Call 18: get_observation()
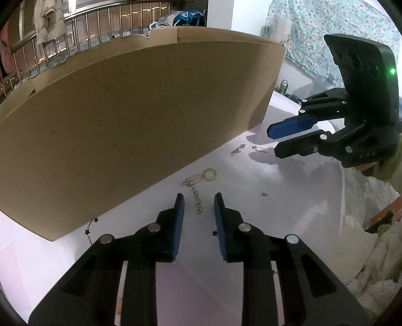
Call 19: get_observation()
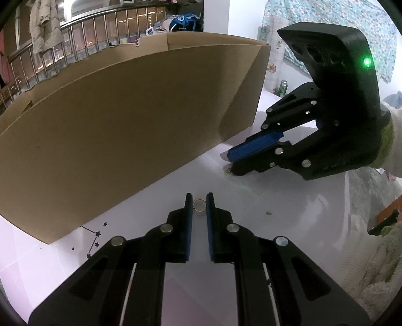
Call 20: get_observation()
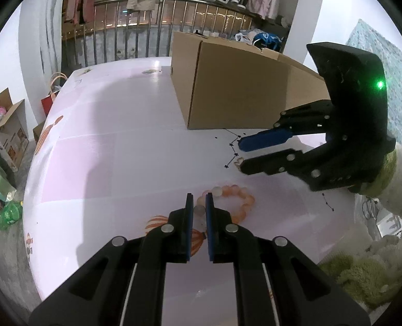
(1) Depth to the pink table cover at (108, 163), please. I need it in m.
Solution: Approx. 0.151 m
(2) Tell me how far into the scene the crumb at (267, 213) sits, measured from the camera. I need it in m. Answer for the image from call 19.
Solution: Approx. 0.127 m
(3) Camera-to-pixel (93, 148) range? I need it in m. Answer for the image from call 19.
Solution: Approx. 0.081 m
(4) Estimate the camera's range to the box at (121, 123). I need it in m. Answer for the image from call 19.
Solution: Approx. 0.085 m
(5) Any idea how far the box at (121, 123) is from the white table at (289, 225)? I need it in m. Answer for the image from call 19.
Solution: Approx. 0.153 m
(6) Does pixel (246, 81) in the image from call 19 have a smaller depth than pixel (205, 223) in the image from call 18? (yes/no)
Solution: No
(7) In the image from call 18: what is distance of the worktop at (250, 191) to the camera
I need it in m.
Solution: Approx. 0.137 m
